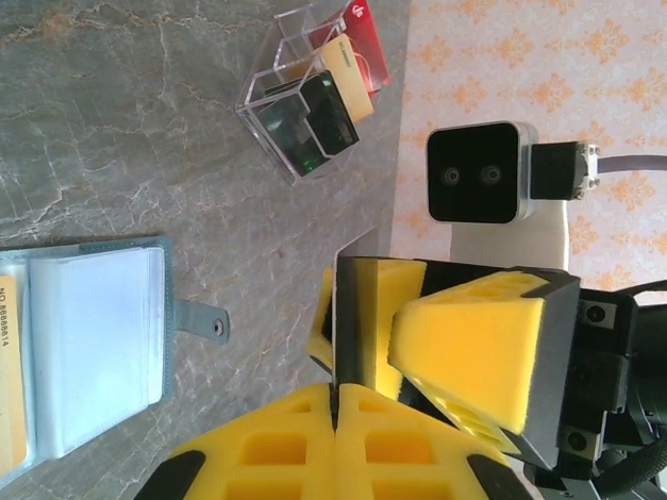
### How far back from the lens is the point at (554, 392)?
The camera is 4.6 in from the point at (554, 392).

### Please tell me the depth of the point at (122, 99) as seen from the camera.
About 8.6 in from the camera.

### am i right that the point at (77, 283) is further from camera than the point at (300, 75)
No.

### How far away does the point at (472, 100) sit from the point where this was shot?
I'd say 27.3 in.

### What is the depth value of the point at (552, 392)?
About 4.5 in.

### Can you tell how far the point at (526, 400) is from the camera?
About 4.0 in from the camera.

### I want to know how far the point at (77, 283) is from the point at (300, 75).
Just about 8.2 in.

